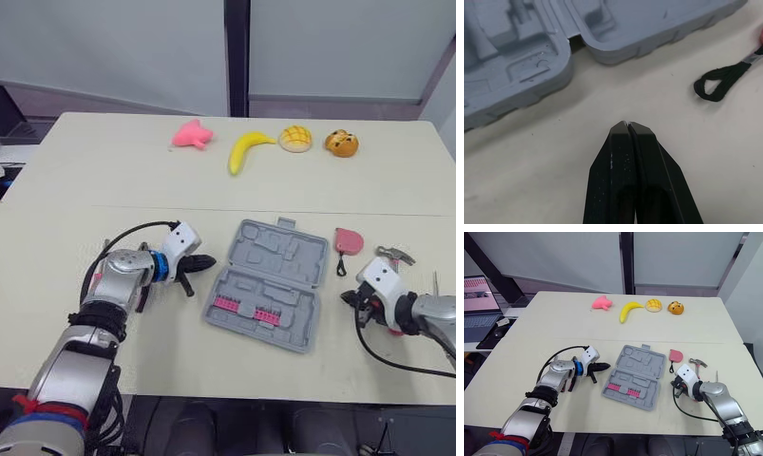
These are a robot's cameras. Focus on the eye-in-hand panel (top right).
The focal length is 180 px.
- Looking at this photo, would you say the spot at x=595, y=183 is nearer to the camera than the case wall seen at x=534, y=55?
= yes
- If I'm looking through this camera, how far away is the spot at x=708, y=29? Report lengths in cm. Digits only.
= 12
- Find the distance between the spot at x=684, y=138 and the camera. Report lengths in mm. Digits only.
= 104
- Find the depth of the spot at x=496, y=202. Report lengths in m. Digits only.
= 0.09
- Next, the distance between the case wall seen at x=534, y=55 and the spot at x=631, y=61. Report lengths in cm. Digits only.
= 6
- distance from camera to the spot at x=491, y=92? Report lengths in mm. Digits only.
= 86
